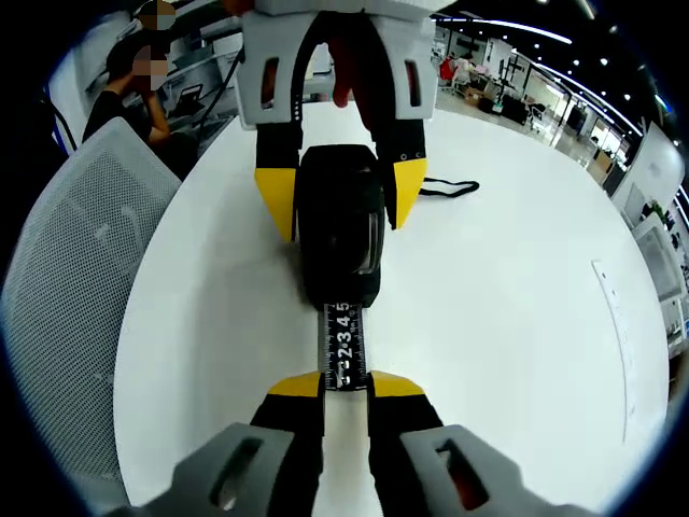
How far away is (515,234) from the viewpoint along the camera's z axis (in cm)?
20.2

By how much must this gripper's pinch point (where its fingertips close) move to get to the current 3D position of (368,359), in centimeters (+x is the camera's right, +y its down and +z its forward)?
(0.9, -0.3, 1.0)

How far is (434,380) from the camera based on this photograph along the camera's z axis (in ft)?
0.418

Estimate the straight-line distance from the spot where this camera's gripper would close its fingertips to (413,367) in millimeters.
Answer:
39

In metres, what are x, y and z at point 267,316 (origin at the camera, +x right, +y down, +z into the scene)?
(-0.057, 0.035, 0.150)

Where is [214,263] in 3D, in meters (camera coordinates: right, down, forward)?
(-0.115, -0.002, 0.172)

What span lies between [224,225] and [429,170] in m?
0.242

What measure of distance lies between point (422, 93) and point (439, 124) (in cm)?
35.6

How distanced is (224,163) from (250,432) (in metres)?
0.320

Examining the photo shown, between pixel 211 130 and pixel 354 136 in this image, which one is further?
pixel 211 130

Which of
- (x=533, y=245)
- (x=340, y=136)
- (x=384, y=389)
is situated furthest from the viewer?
(x=340, y=136)

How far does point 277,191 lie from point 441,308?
0.135 metres

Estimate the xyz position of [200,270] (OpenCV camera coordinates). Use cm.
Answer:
(-12.8, 0.4, 16.7)

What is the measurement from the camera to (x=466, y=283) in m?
0.167

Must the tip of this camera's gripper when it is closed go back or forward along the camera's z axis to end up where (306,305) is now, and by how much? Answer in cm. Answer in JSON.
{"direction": "forward", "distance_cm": 3.0}

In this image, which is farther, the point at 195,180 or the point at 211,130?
the point at 211,130

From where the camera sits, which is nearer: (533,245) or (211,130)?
(533,245)

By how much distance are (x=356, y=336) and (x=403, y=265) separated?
7.3 centimetres

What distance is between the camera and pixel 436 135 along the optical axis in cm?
32.2

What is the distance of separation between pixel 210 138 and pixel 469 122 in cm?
124.2

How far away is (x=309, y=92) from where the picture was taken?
697 mm

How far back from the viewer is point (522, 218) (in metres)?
0.219

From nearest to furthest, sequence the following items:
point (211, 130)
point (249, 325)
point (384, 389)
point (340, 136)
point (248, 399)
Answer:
point (384, 389), point (248, 399), point (249, 325), point (340, 136), point (211, 130)

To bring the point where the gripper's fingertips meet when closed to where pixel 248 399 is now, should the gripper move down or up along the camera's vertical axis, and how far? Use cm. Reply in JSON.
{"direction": "down", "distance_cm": 2.3}

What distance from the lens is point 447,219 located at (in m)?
0.206

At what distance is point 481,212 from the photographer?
216mm

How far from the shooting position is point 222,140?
0.307 m
